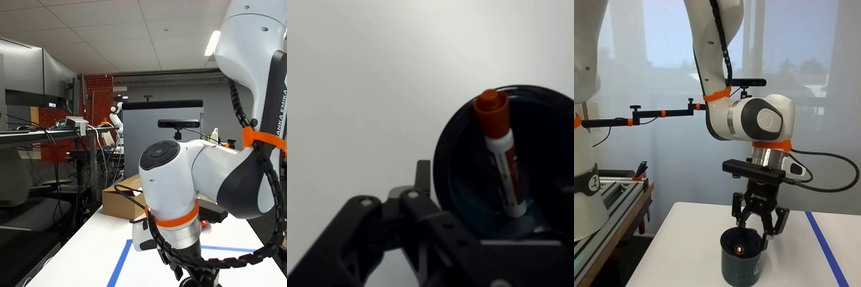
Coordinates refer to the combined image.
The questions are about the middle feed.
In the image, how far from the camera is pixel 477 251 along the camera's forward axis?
8.3 centimetres

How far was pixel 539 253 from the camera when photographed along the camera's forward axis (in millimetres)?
92

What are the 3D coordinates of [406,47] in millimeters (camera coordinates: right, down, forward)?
(-22, -89, 272)

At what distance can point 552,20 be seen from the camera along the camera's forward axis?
0.27m

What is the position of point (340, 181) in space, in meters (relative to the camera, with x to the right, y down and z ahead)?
(-0.082, 0.035, 0.267)

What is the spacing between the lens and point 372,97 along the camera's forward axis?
27.1 cm

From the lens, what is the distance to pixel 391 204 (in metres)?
0.12

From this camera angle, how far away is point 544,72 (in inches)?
10.39

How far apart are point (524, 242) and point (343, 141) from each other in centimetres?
20.8

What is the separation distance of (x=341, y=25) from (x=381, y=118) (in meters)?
0.10

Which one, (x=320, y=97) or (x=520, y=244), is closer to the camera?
(x=520, y=244)

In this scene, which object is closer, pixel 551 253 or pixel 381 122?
pixel 551 253

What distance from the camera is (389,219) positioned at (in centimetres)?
11.5

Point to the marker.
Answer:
[506,171]

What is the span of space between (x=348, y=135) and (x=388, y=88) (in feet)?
0.19

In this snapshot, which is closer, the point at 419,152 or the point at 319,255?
the point at 319,255

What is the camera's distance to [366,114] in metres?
0.27
